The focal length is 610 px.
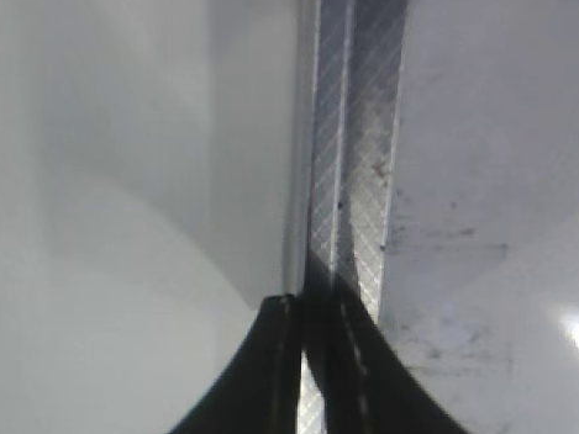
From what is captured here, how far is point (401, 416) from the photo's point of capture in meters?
0.08

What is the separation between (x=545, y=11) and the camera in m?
0.10

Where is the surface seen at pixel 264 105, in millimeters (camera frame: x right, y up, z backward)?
(-5, 21, -111)

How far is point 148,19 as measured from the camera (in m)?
0.10

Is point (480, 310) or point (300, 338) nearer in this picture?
point (300, 338)

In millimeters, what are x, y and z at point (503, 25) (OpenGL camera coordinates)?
(37, 33, -104)

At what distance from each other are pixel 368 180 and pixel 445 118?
0.059 ft

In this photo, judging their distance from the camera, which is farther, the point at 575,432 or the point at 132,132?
the point at 575,432

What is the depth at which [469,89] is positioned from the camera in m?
0.11

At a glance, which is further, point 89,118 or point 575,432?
point 575,432

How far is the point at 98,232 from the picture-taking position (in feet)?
0.39

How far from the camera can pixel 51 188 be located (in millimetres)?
113

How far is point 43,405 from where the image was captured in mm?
134

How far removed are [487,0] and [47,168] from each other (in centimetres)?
8.3

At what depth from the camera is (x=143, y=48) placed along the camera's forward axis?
0.344 feet

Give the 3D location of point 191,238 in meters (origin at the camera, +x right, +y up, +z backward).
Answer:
(-0.019, -0.004, -0.122)

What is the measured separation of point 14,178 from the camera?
0.366 ft

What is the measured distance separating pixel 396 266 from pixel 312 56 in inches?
1.79

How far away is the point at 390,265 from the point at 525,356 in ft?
0.14

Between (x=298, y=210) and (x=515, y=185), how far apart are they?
0.140ft

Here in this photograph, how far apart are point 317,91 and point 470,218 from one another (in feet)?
0.13
